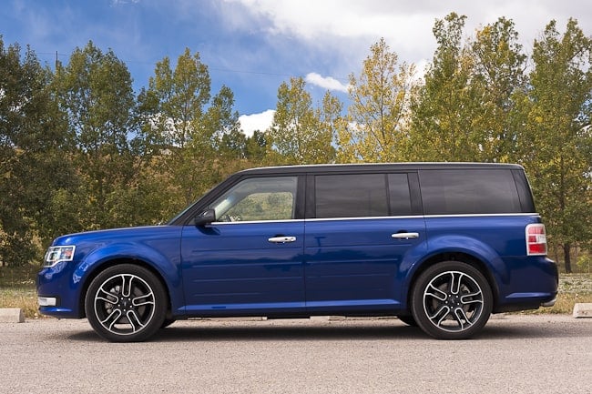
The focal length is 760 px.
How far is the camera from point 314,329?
8969 mm

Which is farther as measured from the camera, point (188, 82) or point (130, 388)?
point (188, 82)

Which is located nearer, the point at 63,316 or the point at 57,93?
the point at 63,316

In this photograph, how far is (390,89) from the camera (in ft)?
119

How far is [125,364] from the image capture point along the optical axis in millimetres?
6496

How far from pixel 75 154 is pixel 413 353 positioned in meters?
43.1

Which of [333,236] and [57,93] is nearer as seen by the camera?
[333,236]

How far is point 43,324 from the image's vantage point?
9.54 meters

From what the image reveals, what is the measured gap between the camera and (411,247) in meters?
7.92

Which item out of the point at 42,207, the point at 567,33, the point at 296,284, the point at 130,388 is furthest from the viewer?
the point at 567,33

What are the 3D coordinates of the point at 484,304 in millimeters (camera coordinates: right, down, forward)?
(1960, 1115, 7922)

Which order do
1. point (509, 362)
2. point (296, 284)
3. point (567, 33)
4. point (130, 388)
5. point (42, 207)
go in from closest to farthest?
1. point (130, 388)
2. point (509, 362)
3. point (296, 284)
4. point (42, 207)
5. point (567, 33)

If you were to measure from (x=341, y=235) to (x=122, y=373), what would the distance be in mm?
2773

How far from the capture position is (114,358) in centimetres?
686

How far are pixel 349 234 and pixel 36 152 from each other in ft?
101

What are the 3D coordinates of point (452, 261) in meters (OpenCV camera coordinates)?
(1.63, 0.68, 7.99)

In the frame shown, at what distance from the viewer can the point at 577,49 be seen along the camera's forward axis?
4281 cm

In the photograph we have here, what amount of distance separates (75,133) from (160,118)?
211 inches

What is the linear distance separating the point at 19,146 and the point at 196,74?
16103 mm

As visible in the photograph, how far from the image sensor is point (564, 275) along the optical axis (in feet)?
105

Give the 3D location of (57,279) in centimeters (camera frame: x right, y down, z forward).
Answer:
(-251, 87, 805)

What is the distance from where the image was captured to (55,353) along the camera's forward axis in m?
7.14

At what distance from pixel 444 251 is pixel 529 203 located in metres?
1.13
